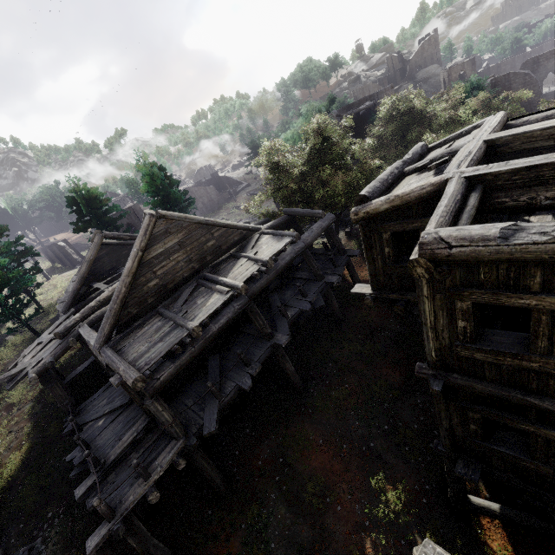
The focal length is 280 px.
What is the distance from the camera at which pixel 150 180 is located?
87.5 ft

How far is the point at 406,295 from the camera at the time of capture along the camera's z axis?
7746 millimetres

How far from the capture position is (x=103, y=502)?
7.44 meters

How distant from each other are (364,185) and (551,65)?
50.1m

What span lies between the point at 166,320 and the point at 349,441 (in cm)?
812

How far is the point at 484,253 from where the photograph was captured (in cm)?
382

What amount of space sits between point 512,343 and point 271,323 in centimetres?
890

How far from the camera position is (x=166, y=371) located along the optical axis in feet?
28.3

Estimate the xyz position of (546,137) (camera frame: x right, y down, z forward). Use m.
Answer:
(5.68, -2.95, 5.85)

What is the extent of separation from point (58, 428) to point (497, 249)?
19531mm

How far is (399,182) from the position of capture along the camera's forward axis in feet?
26.5

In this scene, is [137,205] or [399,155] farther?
[137,205]

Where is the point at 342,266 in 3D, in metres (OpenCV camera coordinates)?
(3.42, -0.57, 14.68)

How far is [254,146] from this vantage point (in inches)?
2346

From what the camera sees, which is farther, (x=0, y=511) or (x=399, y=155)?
(x=399, y=155)

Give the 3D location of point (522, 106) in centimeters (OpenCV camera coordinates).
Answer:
(3498, -2446, 3962)

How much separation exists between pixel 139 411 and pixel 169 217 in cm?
772

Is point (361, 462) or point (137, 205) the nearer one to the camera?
point (361, 462)

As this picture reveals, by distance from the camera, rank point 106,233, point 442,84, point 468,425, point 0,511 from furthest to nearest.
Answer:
point 442,84
point 106,233
point 0,511
point 468,425

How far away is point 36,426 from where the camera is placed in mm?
14977

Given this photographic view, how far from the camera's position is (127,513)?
7785 millimetres

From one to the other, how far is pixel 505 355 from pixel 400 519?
7247mm

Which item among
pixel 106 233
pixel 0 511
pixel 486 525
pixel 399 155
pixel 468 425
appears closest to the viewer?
pixel 468 425
